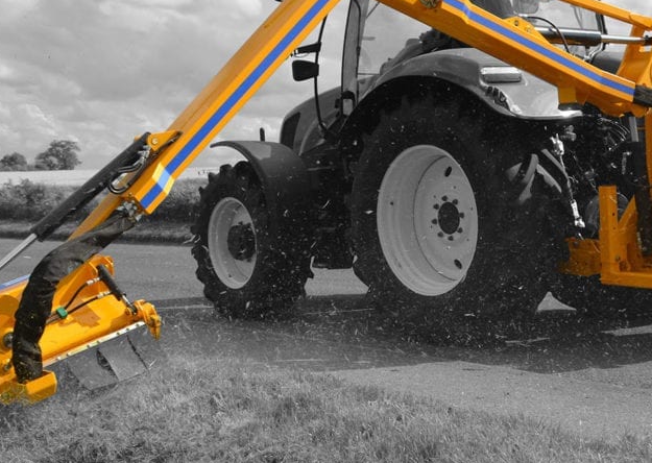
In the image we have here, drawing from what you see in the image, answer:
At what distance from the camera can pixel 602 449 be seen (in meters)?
3.44

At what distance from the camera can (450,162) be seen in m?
5.86

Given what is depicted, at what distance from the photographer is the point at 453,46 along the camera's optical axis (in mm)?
6138

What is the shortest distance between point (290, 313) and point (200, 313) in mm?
804

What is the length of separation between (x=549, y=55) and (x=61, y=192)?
1598 cm

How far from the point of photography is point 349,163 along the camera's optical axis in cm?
662

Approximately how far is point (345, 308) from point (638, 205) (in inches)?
110

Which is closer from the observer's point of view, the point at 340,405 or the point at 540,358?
the point at 340,405

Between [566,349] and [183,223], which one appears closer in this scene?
[566,349]

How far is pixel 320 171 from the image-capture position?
6.98 metres

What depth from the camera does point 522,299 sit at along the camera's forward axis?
5.41 m

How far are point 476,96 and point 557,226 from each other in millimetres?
818

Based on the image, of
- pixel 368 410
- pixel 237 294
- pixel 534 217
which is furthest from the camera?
pixel 237 294

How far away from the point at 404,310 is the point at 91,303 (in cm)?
202

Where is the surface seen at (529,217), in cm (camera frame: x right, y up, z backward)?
(107, 7, -531)

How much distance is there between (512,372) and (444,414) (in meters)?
1.21

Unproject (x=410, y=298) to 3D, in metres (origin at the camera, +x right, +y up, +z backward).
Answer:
(0.49, -0.39, -5.84)

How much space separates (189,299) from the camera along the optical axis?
831cm

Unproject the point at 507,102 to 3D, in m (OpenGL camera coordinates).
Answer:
(0.96, 0.68, -5.35)

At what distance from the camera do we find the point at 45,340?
427 centimetres

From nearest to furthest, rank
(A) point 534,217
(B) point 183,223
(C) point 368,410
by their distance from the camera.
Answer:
(C) point 368,410, (A) point 534,217, (B) point 183,223

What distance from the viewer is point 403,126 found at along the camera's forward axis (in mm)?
5888

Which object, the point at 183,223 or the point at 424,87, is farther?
the point at 183,223
